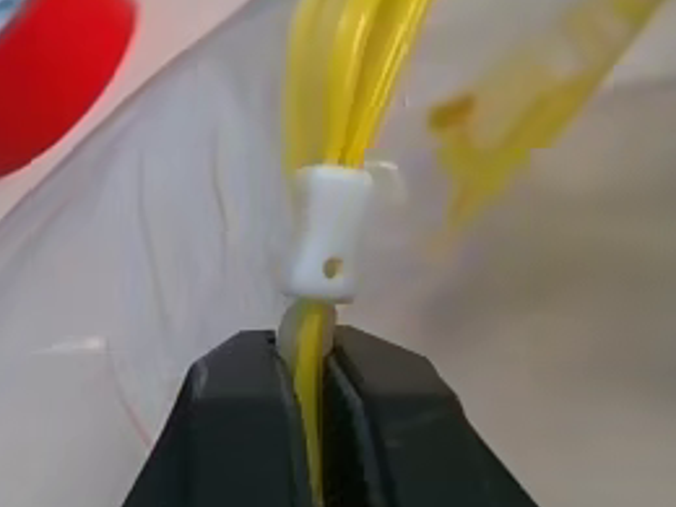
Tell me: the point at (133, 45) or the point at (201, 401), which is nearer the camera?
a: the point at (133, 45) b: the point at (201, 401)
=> b: the point at (201, 401)
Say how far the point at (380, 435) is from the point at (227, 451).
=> 1.1 centimeters
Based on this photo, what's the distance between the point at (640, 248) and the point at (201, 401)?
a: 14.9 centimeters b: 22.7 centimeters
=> a: 14.9 centimeters
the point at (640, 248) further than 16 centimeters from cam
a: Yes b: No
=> a: Yes
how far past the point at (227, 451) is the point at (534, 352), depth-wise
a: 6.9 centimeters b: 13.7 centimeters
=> b: 13.7 centimeters
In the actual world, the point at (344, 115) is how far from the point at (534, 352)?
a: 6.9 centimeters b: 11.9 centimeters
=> b: 11.9 centimeters
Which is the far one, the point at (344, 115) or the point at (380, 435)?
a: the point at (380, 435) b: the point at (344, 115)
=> b: the point at (344, 115)
